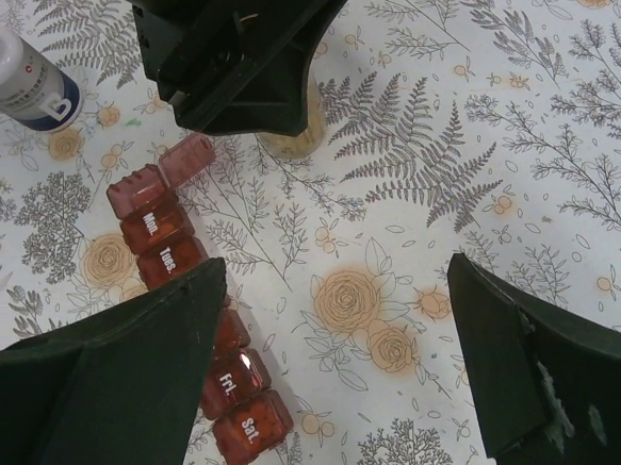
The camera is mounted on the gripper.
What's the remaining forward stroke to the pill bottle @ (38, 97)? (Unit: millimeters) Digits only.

170

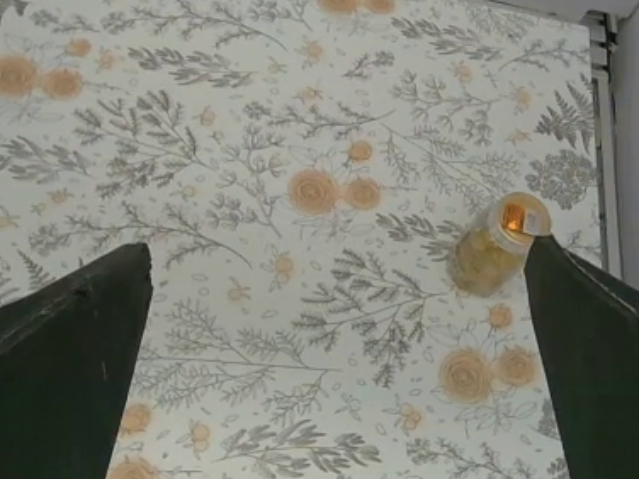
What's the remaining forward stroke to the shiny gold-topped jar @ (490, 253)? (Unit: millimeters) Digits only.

177

